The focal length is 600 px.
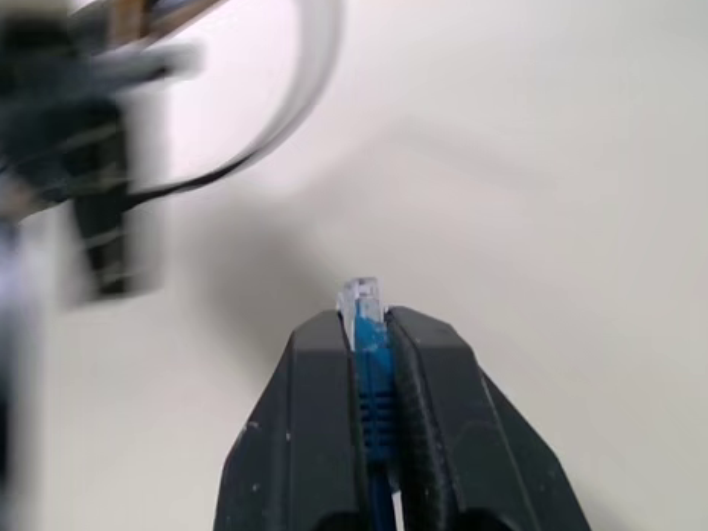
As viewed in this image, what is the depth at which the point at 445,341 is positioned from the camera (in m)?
0.080

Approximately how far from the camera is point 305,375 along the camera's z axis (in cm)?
7.2

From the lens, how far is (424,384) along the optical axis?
0.072m

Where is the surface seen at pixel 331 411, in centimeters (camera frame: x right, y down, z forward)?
(-0.3, 1.6, 6.7)

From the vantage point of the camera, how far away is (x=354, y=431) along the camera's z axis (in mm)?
66

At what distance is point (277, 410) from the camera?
0.225 feet

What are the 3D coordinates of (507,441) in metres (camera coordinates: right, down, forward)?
(0.016, 0.019, 0.066)

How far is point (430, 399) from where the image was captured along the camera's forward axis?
69mm

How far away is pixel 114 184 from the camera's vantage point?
172 mm

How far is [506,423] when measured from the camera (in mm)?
69
